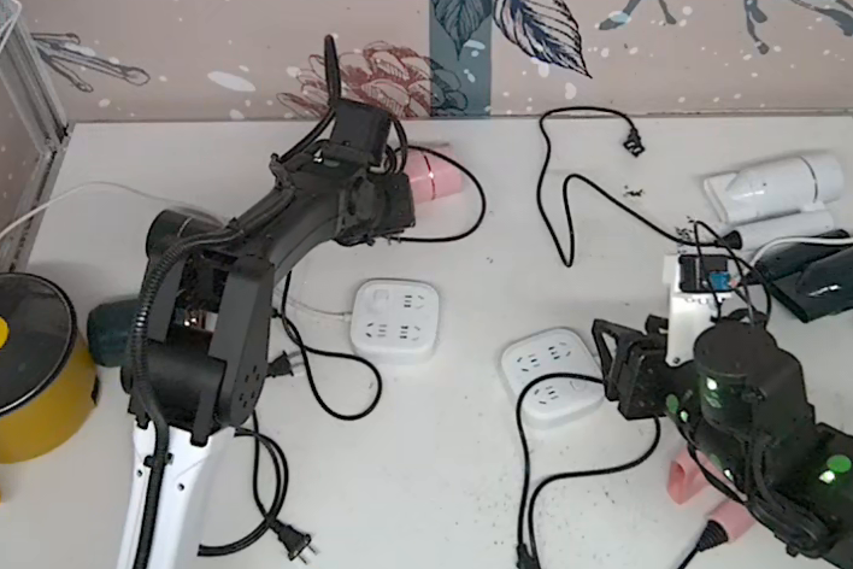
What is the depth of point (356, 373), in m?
0.98
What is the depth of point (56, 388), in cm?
84.0
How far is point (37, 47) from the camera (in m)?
1.18
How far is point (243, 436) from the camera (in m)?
0.93
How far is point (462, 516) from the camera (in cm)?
88.1
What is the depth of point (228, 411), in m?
0.63
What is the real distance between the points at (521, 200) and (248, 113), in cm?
42.0
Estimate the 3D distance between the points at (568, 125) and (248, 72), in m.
0.45
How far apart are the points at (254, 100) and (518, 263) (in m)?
0.46
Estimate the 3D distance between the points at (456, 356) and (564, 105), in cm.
42.8
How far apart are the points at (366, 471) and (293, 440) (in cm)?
8.7
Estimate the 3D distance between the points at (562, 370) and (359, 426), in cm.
22.6
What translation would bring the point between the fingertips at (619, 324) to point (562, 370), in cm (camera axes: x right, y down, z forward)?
-3.3, 6.9, 13.0
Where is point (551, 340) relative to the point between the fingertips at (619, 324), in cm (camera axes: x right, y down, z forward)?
-4.1, 4.1, 15.8
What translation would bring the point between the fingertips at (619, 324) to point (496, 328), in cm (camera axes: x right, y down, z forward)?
-9.9, 3.1, 18.2
